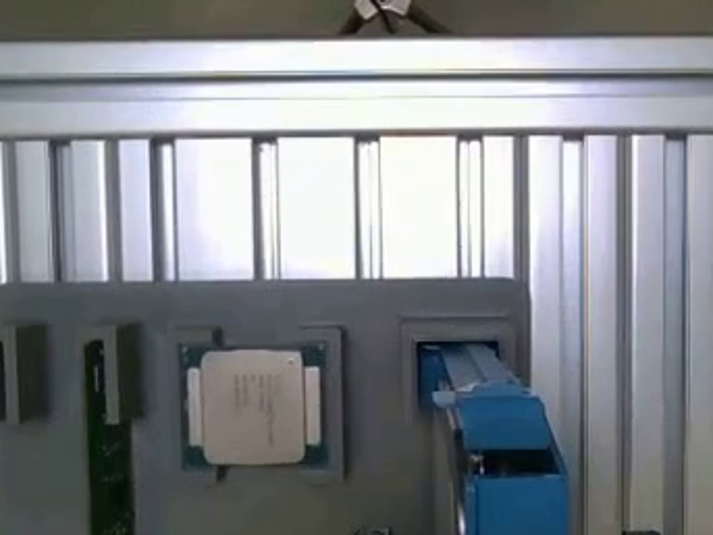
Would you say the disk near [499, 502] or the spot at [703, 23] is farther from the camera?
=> That's the spot at [703, 23].
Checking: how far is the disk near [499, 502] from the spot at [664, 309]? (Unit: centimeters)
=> It's about 18 cm.
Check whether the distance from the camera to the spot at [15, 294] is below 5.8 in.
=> No
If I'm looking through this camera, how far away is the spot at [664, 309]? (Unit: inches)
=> 12 in, roughly.
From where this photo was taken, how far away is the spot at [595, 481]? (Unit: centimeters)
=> Approximately 31 cm.
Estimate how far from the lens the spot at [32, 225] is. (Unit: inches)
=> 13 in from the camera.
